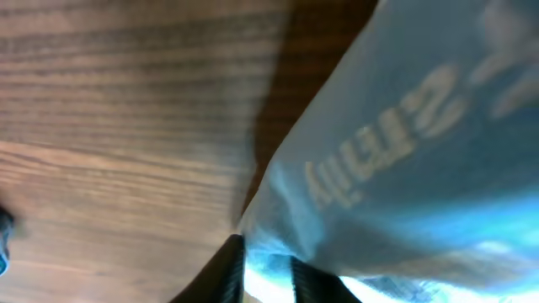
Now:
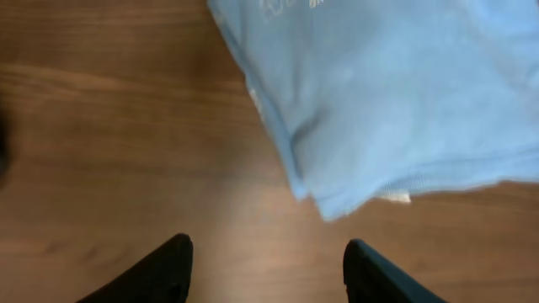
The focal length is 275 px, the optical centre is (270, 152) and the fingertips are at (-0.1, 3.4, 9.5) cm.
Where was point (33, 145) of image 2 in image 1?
[36, 209]
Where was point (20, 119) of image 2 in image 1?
[4, 187]
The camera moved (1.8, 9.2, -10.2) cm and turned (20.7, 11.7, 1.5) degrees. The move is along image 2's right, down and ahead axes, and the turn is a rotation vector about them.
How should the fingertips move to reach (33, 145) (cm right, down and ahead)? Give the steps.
In image 1: (36, 209)
Lens distortion: small
Without the rotation = (36, 209) rotated by (-20.7, -11.7, -1.5) degrees = (-146, 373)
Parallax in y = 373 - 145 = 228 px
Pixels from centre = 373 - 152 = 221 px
Depth = (focal length × move down - pixels from centre × move ahead) / parallax = (275 × 9.2 - 221 × (-10.2)) / 228 = (2530 - (-2254.2)) / 228 = 4784.2 / 228 = 21.0 cm
Right of the camera ≈ -18.4 cm
Down from the camera ≈ -0.6 cm
Offset = (right, down, depth) - fingertips = (-18.4, -0.6, 21.0) - (-0.1, 3.4, 9.5) = (-18.3, -4.0, 11.5) cm
Between the fingers? no
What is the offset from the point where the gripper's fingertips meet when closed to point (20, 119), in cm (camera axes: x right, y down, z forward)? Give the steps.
In image 1: (4, 187)
Lens distortion: small
Without the rotation = (4, 187) rotated by (-20.7, -11.7, -1.5) degrees = (-192, 340)
Parallax in y = 340 - 119 = 221 px
Pixels from centre = 340 - 152 = 188 px
Depth = (focal length × move down - pixels from centre × move ahead) / parallax = (275 × 9.2 - 188 × (-10.2)) / 221 = (2530 - (-1917.6)) / 221 = 4447.6 / 221 = 20.1 cm
Right of the camera ≈ -18.5 cm
Down from the camera ≈ -2.5 cm
Offset = (right, down, depth) - fingertips = (-18.5, -2.5, 20.1) - (-0.1, 3.4, 9.5) = (-18.4, -5.9, 10.6) cm
Between the fingers? no
